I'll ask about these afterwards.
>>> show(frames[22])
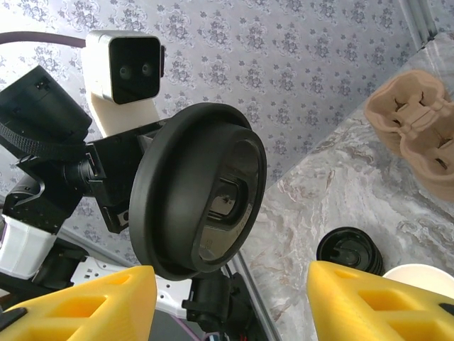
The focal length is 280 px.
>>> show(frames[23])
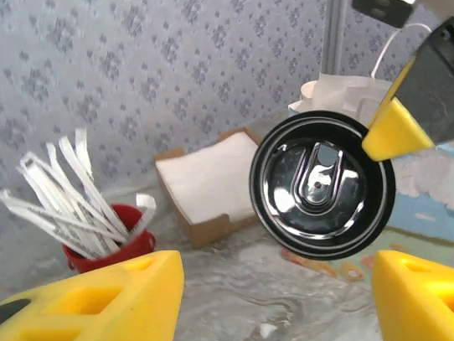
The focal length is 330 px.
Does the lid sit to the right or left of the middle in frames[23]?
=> Right
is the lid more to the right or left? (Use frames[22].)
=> Right
